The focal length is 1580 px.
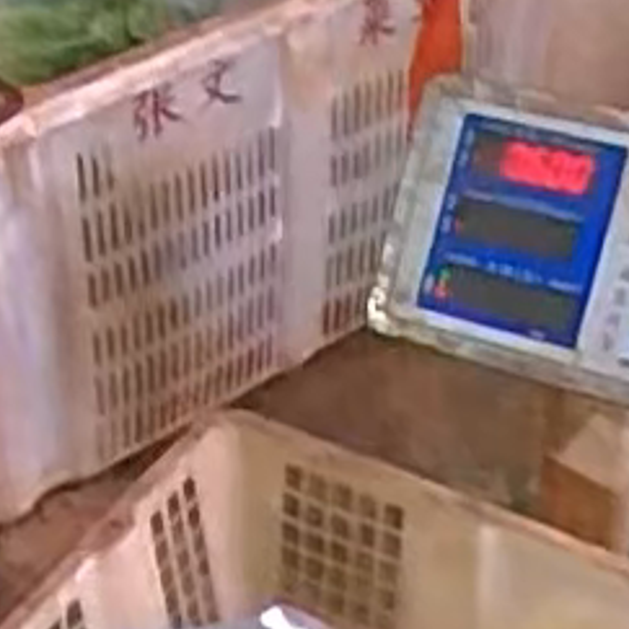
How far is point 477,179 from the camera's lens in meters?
0.86

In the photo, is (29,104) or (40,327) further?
(40,327)

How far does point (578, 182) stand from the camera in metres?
0.85

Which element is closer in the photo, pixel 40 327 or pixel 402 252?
pixel 402 252

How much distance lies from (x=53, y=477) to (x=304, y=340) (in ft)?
0.77

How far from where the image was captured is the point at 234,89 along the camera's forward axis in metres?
1.07

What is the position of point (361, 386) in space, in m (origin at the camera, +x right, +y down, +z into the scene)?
(0.038, 0.059, 1.308)

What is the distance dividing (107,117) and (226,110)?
0.11 metres

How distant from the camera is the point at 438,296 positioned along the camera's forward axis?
0.87 metres

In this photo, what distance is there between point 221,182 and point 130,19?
136mm

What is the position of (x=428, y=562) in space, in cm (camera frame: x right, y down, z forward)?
(5.9, 13.0, 84.1)

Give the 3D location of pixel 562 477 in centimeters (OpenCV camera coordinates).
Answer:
(14.9, 9.8, 97.2)

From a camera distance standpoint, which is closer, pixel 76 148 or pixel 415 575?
pixel 415 575

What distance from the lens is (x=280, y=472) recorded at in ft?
2.84

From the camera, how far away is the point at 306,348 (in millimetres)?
1266

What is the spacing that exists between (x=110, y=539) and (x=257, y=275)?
43.2cm

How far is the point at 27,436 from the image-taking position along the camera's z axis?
109.6 centimetres

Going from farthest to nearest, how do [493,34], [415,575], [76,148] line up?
[493,34]
[76,148]
[415,575]

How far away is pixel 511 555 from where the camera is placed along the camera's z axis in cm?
81.4

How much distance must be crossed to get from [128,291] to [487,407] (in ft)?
1.01

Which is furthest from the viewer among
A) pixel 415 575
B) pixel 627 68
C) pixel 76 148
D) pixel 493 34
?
pixel 627 68

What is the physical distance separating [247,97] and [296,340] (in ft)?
0.79

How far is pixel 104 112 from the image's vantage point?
1.00 meters
